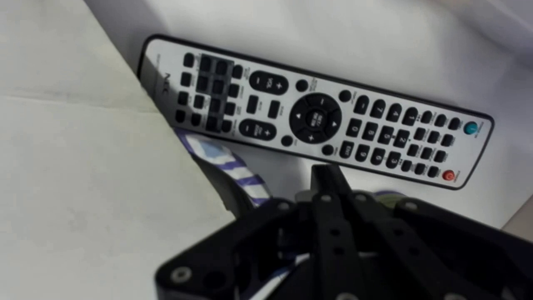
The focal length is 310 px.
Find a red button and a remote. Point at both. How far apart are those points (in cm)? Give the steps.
Red button: pixel (448, 175), depth ≈ 19.0 cm
Remote: pixel (256, 102), depth ≈ 17.2 cm
Difference across the image ≈ 12.6 cm
Depth difference = 19.0 − 17.2 = 1.8 cm
Total distance = √(difference across the image² + depth difference²) = √(12.6² + 1.8²) = 12.7 cm
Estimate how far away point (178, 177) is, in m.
0.164
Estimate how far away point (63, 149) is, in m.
0.158
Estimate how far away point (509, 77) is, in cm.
19.4
